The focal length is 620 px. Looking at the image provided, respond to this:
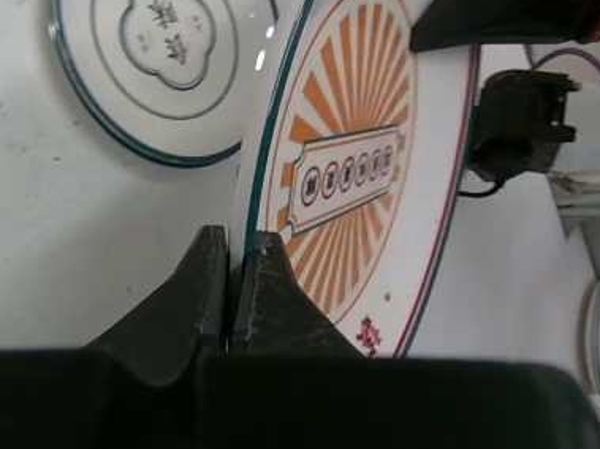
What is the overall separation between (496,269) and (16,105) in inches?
22.55

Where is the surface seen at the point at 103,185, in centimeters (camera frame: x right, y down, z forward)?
(-12.0, -2.4, 37.4)

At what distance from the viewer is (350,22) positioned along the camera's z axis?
0.193 m

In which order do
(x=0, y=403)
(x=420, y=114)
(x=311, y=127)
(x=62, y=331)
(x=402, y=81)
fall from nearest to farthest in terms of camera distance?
(x=0, y=403) → (x=62, y=331) → (x=311, y=127) → (x=402, y=81) → (x=420, y=114)

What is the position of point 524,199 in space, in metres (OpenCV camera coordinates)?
(0.285, -0.033, 0.806)

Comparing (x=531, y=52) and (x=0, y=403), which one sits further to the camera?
(x=531, y=52)

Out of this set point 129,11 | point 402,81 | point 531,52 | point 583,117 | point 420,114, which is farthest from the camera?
point 531,52

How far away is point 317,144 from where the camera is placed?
19.4 centimetres

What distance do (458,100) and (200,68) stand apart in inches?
7.96

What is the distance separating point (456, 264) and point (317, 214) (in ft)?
1.622

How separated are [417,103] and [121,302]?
0.631 ft

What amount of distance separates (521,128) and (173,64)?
0.290m

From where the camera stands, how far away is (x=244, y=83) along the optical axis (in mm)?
448

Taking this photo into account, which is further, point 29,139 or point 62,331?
point 29,139

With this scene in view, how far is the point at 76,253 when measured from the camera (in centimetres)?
36.2

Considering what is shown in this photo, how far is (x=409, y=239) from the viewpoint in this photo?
0.274 metres

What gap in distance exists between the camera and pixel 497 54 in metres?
0.761

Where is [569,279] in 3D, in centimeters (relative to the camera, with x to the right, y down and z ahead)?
(38.0, 7.5, 90.5)

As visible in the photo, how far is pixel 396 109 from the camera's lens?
0.246 metres

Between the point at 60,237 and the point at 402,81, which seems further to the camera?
the point at 60,237

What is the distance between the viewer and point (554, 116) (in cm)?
51.6

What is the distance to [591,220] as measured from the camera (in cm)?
95.3

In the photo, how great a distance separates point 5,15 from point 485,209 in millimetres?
556
